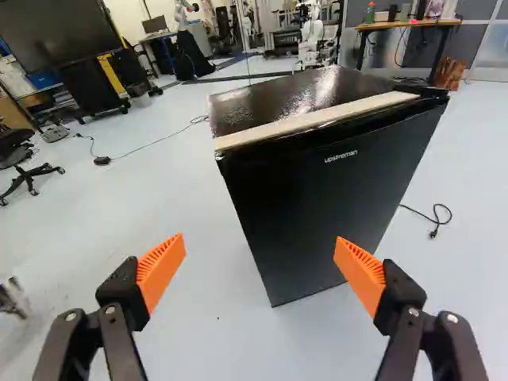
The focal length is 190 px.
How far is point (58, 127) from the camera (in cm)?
314.6
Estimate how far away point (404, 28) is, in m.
2.33
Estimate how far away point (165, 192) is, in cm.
157.9
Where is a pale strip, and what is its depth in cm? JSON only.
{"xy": [317, 122], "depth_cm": 36.3}
